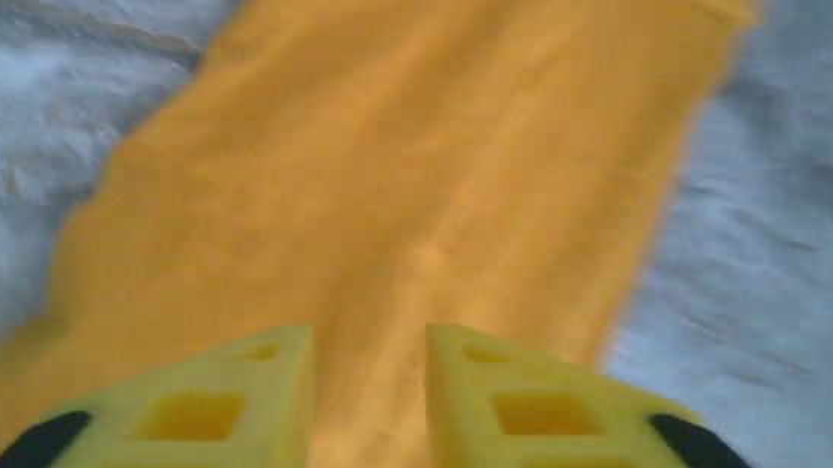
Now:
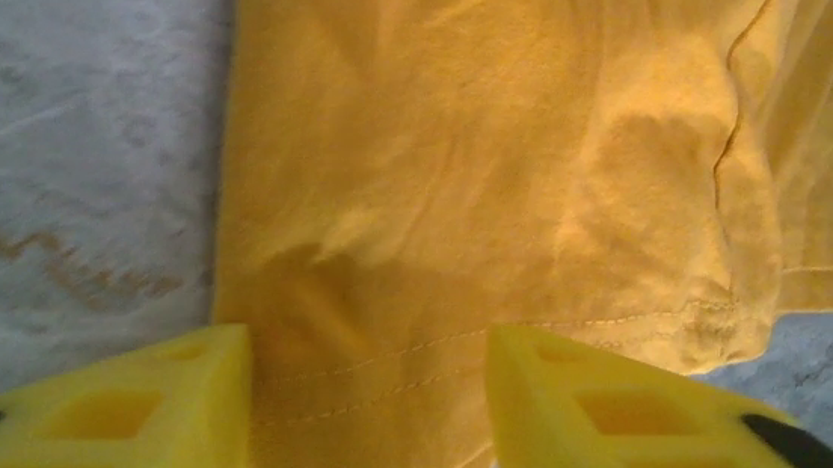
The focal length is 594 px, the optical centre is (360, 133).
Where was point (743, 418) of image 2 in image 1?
on the gripper
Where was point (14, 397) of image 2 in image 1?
on the gripper
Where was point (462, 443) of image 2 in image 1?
out of view
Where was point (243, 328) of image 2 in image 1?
on the gripper
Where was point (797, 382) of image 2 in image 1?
out of view
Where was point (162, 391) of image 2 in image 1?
on the gripper
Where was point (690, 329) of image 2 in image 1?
out of view
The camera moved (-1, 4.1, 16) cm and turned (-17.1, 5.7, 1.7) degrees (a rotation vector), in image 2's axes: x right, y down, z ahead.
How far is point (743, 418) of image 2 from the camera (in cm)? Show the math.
In image 1: it moves with the camera, so can't triangulate
Depth by eye ≈ 6.2 cm
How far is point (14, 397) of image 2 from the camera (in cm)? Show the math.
In image 1: it moves with the camera, so can't triangulate
Depth by eye ≈ 6.7 cm
